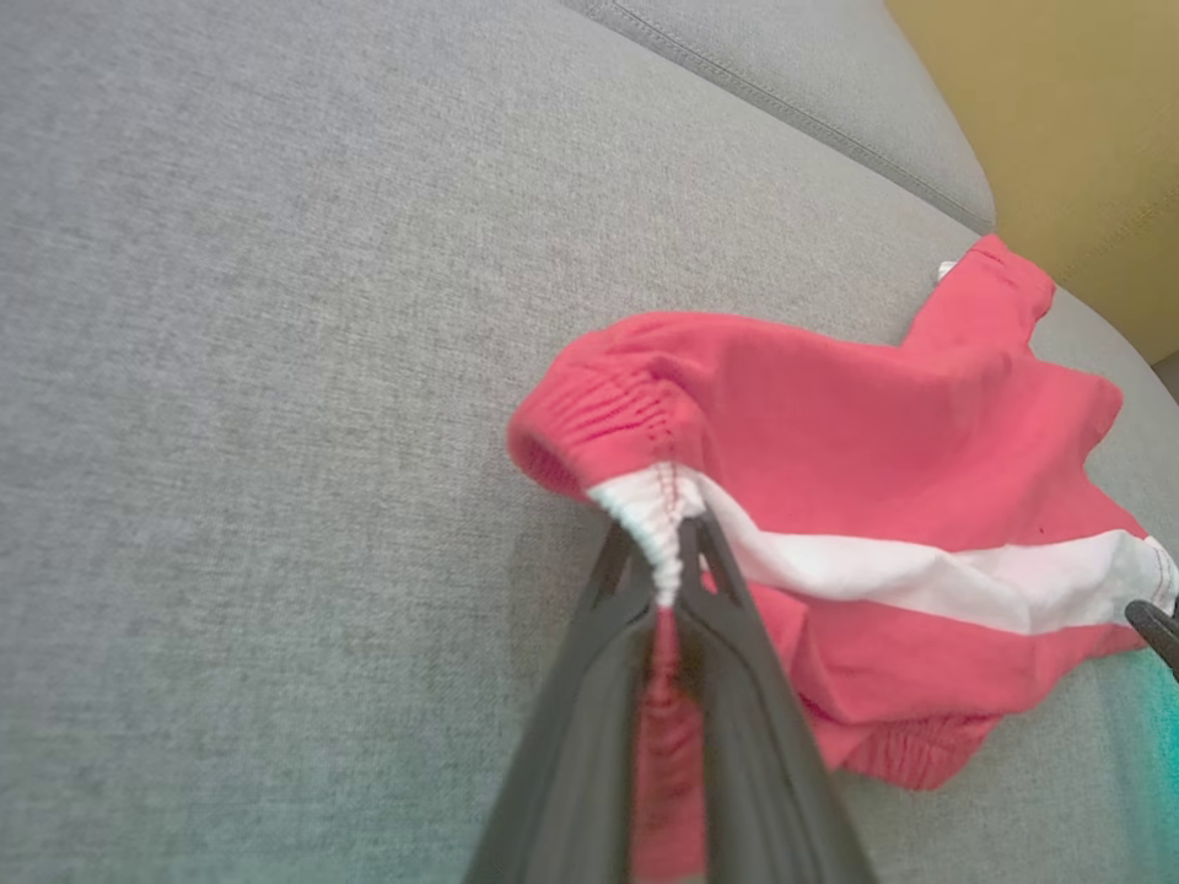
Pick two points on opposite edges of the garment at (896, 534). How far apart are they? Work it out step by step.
Real size: about 12.3 cm
Opposite edges: (747, 319), (1018, 711)
Size in the image = sqrt((1018 - 747)^2 + (711 - 319)^2) = 477 px
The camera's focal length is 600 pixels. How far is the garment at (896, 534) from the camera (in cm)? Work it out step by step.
Distance from the camera = focal length * real size / size in the image = 600 * 12.3 / 477 = 15.5 cm
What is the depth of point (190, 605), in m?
0.106
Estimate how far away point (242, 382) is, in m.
0.126
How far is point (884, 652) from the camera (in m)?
0.137
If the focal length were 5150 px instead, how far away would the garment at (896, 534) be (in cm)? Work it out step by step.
Distance from the camera = focal length * real size / size in the image = 5150 * 12.3 / 477 = 132.8 cm
